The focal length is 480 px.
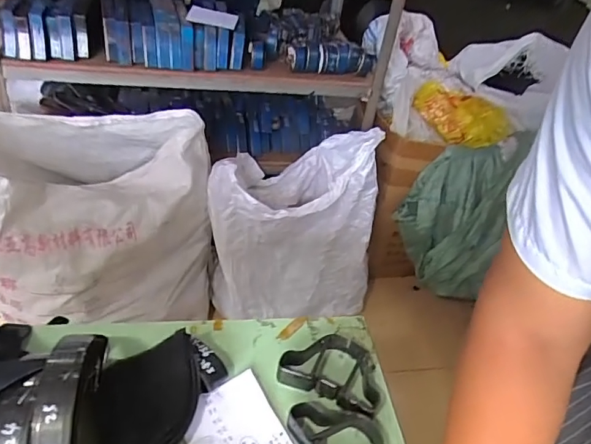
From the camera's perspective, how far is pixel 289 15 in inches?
60.77

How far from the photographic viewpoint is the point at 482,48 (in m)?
1.47

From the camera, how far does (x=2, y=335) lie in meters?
0.56

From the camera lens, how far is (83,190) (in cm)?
116.4

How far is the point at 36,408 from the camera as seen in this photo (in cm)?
41.8

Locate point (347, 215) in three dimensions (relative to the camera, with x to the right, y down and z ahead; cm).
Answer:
(15.5, -1.9, 142.4)

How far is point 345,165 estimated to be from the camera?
1.39 metres

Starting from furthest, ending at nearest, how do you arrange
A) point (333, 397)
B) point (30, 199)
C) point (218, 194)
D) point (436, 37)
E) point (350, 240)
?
point (436, 37) → point (350, 240) → point (218, 194) → point (30, 199) → point (333, 397)

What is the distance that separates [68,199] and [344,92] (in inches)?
32.14

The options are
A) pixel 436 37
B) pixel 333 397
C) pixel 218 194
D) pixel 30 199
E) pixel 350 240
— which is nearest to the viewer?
pixel 333 397

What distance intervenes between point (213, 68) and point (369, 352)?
0.98m

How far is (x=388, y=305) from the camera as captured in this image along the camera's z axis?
5.601ft

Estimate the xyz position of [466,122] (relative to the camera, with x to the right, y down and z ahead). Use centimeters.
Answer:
(54.1, -31.3, 150.6)

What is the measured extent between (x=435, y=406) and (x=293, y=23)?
1291 mm

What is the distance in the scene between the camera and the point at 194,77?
127.9 centimetres

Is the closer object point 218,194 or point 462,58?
point 218,194

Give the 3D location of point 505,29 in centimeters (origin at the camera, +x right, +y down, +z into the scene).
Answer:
(75.7, -69.3, 172.0)

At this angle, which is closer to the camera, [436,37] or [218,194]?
[218,194]

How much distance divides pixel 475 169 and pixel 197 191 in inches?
33.22

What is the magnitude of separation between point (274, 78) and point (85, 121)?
0.52 metres

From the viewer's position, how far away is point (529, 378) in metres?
0.38

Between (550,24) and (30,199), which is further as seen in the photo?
(550,24)

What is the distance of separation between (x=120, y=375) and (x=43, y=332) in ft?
0.42
